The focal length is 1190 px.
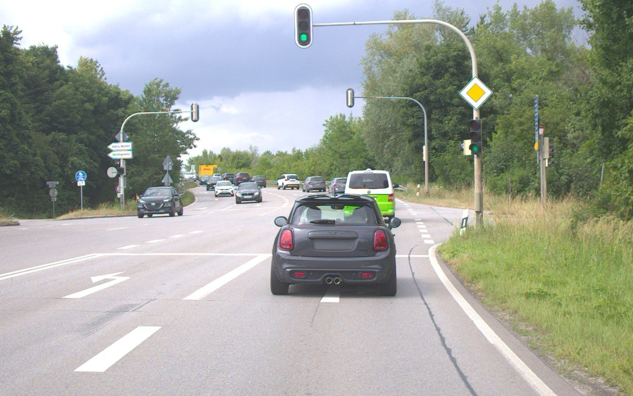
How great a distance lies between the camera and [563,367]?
33.0ft

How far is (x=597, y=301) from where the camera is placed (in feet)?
47.2

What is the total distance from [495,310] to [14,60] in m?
59.2

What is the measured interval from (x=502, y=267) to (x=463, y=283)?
50.9 inches

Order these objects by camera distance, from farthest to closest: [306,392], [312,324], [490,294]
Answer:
[490,294] > [312,324] > [306,392]

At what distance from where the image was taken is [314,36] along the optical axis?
29.4m

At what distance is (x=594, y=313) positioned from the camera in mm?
13450

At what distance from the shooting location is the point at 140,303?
50.2 ft

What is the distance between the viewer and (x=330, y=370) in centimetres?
998

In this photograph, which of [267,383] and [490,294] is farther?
[490,294]

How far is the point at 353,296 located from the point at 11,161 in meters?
55.1

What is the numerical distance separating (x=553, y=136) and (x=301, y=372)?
47.7m

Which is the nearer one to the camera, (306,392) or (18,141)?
(306,392)

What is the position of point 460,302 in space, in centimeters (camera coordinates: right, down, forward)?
(191, 137, 1577)

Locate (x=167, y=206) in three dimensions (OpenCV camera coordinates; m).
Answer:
(-7.46, 0.44, 59.60)

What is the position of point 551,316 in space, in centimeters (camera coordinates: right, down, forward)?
(252, 126, 1276)

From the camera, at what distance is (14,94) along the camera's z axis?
68.7 meters

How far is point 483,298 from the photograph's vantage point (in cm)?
1633

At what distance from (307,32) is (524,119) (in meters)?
45.0

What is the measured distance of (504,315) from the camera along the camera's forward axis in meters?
14.3

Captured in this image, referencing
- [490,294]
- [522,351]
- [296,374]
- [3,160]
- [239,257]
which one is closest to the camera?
[296,374]

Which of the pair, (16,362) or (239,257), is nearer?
(16,362)

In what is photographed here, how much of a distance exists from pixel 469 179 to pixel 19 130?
85.2 feet
